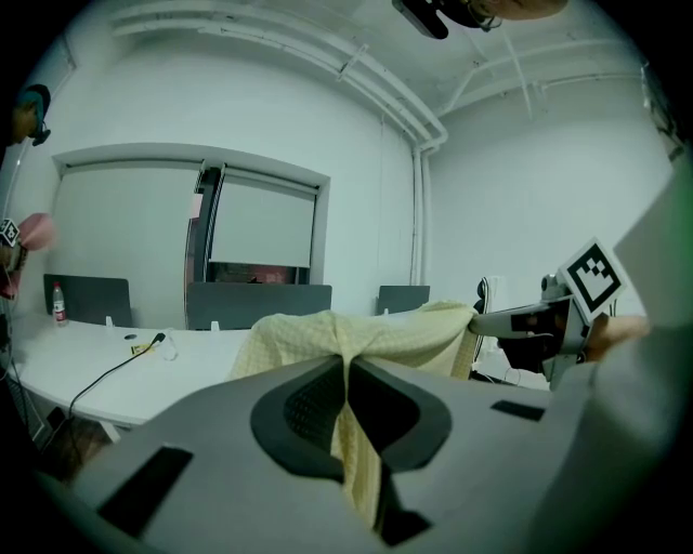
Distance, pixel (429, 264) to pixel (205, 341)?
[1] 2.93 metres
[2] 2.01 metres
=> [2] 2.01 metres
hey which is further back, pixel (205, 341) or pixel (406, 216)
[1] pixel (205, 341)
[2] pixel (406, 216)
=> [2] pixel (406, 216)
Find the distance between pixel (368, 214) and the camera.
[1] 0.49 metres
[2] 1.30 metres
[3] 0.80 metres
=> [2] 1.30 metres
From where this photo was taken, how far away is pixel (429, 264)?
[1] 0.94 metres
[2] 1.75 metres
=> [2] 1.75 metres
